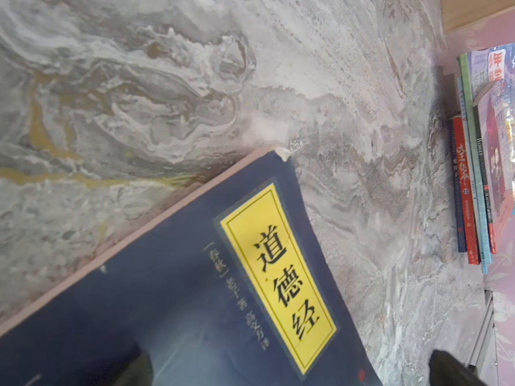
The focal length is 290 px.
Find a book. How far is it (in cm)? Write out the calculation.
Location: (454, 162)
Edge pixels: (451, 120), (462, 252)
Size in the image = √((462 − 451)² + (252 − 120)²) = 132 px
Physical size ≈ 18.1 cm
Depth = focal length × physical size ÷ size in the image = 290 × 18.1 ÷ 132 = 39.8 cm
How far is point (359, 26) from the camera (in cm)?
23.0
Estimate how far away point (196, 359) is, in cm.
11.3
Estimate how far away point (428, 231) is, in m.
0.34
